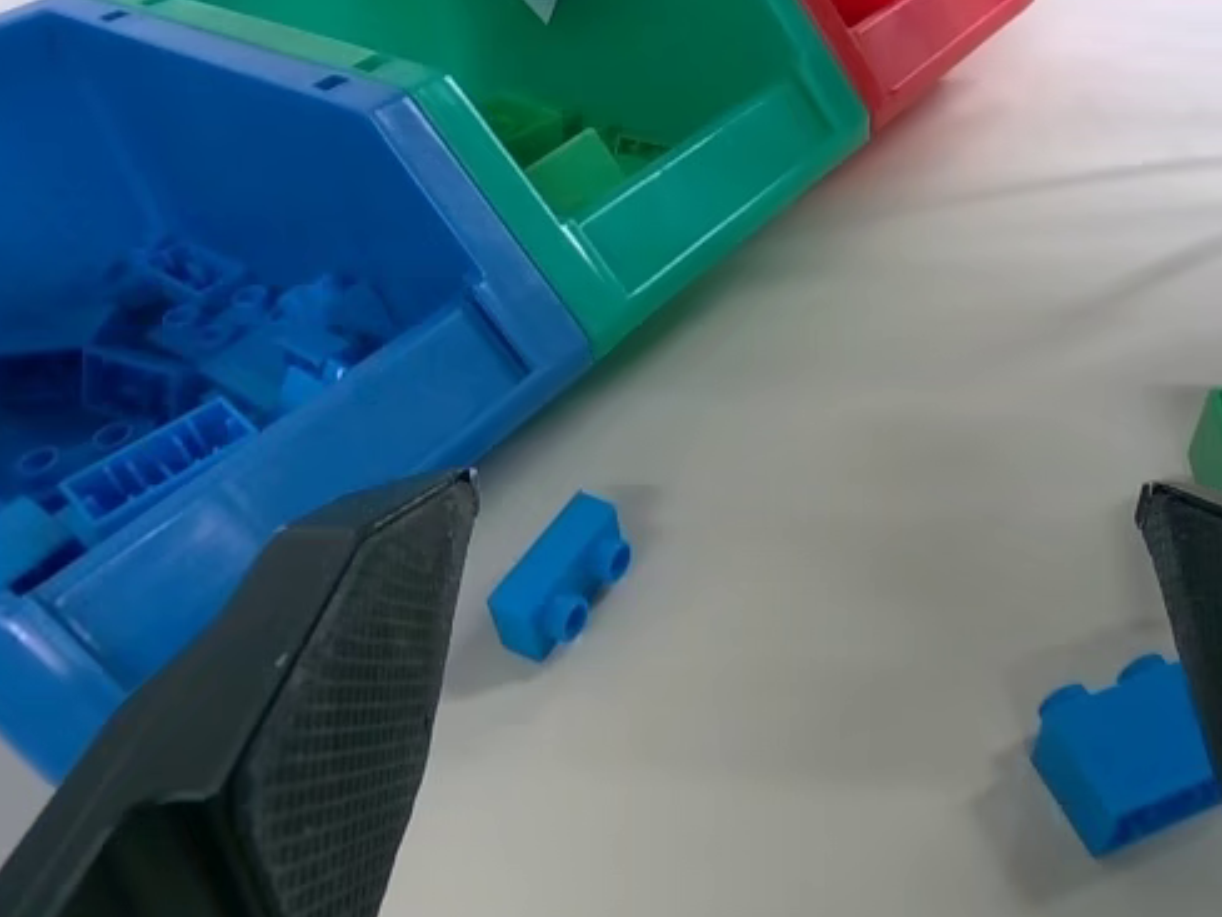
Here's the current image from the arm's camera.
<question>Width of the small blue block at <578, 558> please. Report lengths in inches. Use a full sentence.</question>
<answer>Side to side, the width of the small blue block at <578, 558> is about 0.6 inches.</answer>
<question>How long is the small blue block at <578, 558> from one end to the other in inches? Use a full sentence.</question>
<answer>In real life, the small blue block at <578, 558> is about 1.3 inches long.</answer>
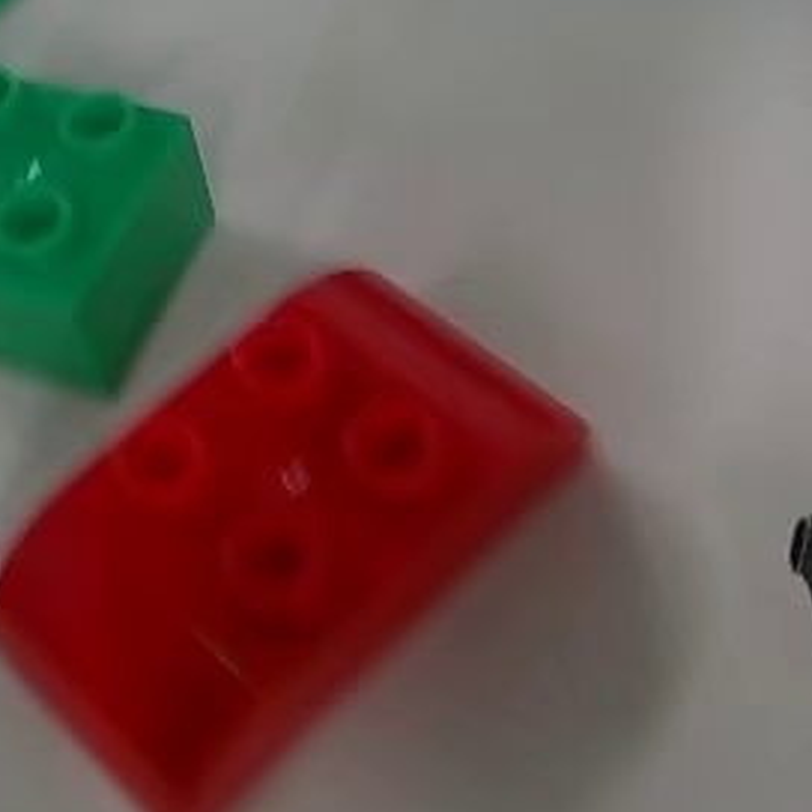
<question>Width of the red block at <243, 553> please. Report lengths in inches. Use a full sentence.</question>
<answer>Side to side, the width of the red block at <243, 553> is about 1.3 inches.</answer>
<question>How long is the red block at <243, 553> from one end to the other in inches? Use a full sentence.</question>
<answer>In real life, the red block at <243, 553> is about 2.3 inches long.</answer>
